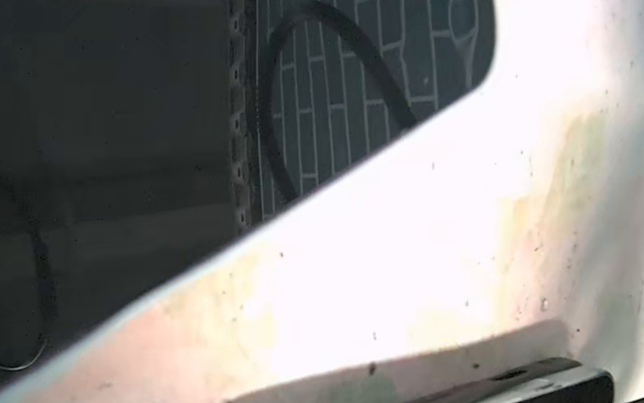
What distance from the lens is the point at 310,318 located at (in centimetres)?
10.8

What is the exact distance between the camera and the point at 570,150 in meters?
0.19

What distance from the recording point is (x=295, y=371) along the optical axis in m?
0.10

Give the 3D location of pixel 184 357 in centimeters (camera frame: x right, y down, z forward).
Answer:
(-2.3, 2.5, 8.8)

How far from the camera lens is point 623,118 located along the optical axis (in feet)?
0.71

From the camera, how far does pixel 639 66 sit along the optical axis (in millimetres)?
223

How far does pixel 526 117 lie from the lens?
0.17m

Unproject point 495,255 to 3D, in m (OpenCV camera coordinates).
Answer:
(0.048, 0.016, 0.157)

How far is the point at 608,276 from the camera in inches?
8.56

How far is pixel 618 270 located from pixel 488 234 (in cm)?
10.4

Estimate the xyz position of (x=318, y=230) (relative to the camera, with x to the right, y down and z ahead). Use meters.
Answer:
(-0.001, 0.006, 0.109)

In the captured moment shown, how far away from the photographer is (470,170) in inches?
5.75

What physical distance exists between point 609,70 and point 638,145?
4.2 centimetres

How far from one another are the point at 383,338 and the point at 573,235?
10.2 centimetres

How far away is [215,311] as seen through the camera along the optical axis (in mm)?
93
